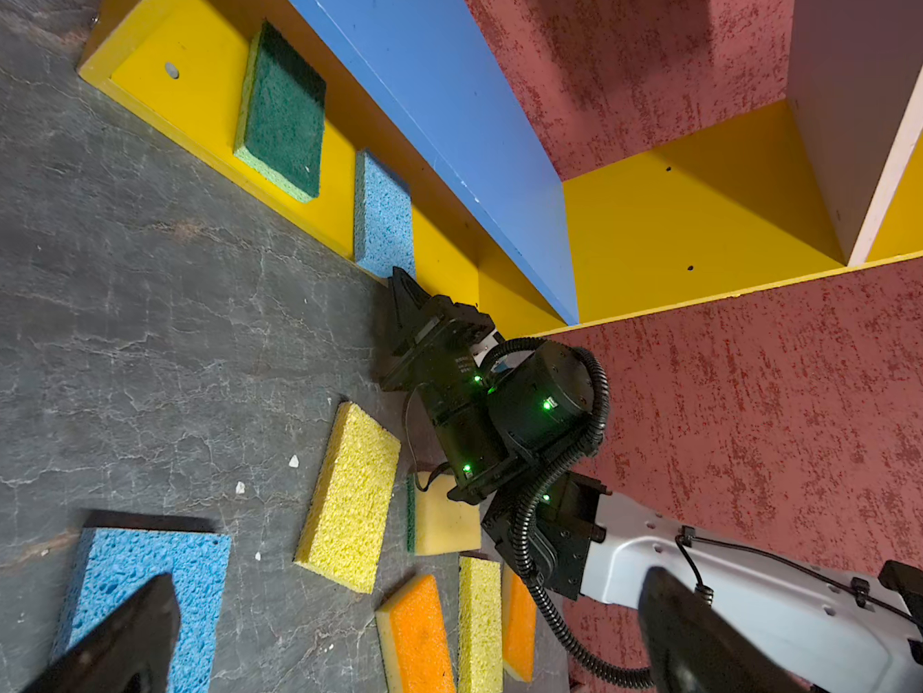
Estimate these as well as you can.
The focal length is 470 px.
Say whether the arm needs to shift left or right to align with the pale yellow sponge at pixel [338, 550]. left
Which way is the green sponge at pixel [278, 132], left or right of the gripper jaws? left
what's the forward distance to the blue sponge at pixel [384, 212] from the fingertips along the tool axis approx. 0.40 metres
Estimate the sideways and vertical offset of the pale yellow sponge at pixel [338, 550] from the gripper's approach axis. left 0.05 metres, then down 0.20 metres
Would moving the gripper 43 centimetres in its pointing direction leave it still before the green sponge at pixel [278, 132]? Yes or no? no
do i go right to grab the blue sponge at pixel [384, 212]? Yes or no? no
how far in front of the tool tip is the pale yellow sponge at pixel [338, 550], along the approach approx. 0.18 metres
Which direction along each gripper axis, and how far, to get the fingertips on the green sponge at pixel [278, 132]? left 0.09 metres, then up 0.06 metres, then forward 0.32 metres
